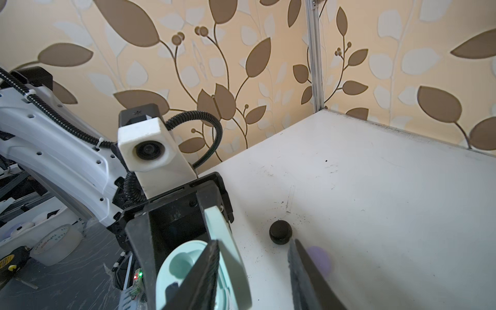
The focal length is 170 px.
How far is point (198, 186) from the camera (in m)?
0.180
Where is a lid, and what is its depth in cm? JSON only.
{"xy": [225, 241], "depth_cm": 12.4}
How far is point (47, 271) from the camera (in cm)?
47.5
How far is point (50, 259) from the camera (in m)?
0.485
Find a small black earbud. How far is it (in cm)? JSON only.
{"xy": [280, 231], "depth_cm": 36.6}
